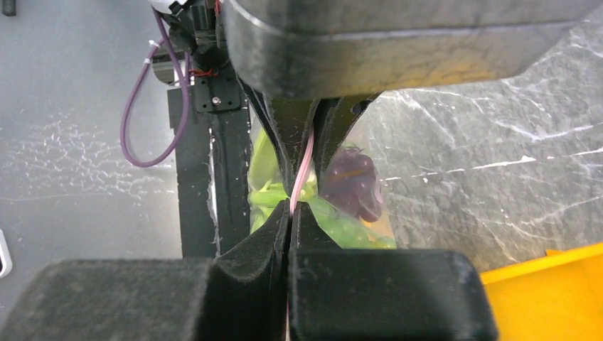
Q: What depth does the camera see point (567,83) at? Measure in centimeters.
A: 49.6 cm.
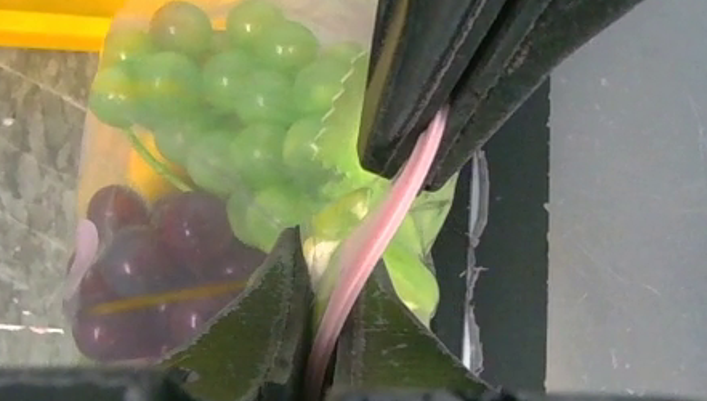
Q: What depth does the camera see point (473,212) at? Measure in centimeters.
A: 44.8 cm.
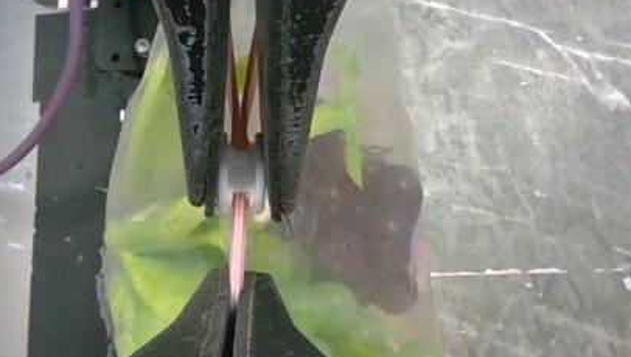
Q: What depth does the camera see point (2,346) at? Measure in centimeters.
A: 40.6 cm.
